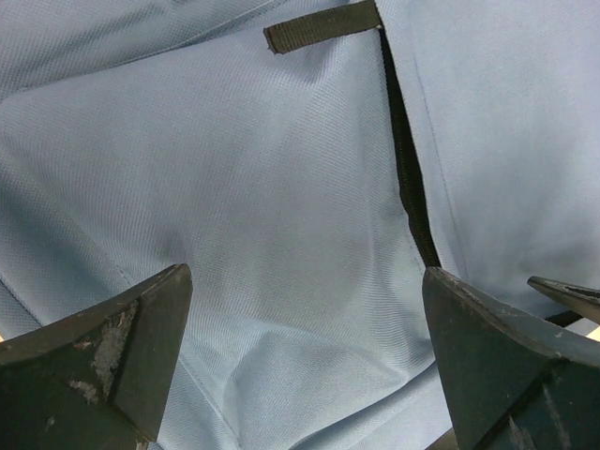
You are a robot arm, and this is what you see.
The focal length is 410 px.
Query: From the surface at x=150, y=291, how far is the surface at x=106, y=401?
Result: 1.3 inches
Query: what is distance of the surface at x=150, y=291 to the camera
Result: 4.5 inches
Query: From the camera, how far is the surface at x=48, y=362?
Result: 2.7 inches
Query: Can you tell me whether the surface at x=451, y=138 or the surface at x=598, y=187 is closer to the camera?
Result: the surface at x=451, y=138
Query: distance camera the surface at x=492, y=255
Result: 9.7 inches
